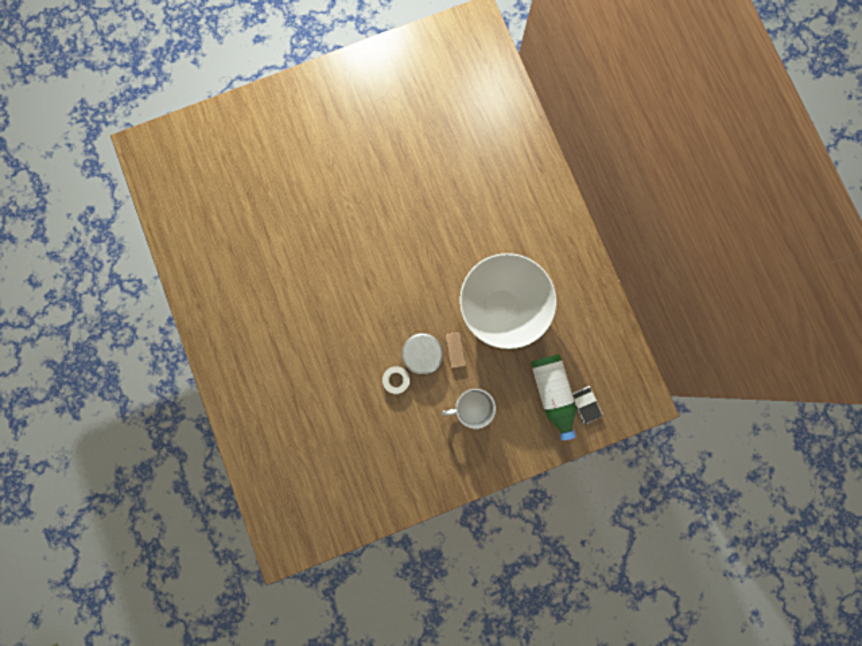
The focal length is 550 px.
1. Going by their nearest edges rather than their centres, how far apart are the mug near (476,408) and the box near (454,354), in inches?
2.0
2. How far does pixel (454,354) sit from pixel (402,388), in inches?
5.1
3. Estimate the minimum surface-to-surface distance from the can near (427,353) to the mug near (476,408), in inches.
2.9
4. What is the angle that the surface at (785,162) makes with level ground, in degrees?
90
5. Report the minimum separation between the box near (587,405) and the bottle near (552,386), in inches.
0.4
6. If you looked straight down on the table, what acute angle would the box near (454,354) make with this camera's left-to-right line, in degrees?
80
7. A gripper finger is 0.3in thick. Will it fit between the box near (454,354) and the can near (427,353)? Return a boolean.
True
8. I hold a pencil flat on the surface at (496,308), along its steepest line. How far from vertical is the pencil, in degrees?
90
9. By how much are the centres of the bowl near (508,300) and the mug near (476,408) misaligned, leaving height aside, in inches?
8.7
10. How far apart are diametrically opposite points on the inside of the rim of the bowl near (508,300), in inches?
7.3
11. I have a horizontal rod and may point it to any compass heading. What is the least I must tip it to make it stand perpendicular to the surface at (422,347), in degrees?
90
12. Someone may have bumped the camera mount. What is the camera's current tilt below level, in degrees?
83
